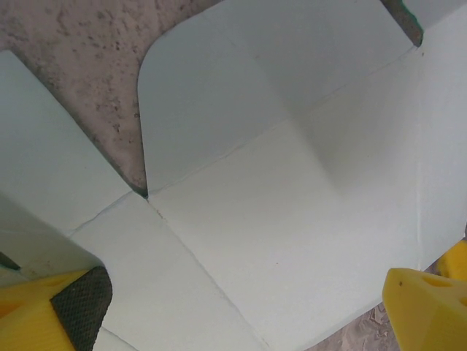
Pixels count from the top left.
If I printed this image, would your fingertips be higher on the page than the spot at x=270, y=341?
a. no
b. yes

b

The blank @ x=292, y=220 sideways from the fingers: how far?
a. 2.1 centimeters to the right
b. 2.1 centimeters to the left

a

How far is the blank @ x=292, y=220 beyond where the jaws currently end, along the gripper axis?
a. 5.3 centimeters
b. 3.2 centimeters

b

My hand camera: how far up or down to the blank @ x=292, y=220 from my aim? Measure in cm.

0.3 centimeters up.

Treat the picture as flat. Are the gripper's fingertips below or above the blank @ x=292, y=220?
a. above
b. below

b

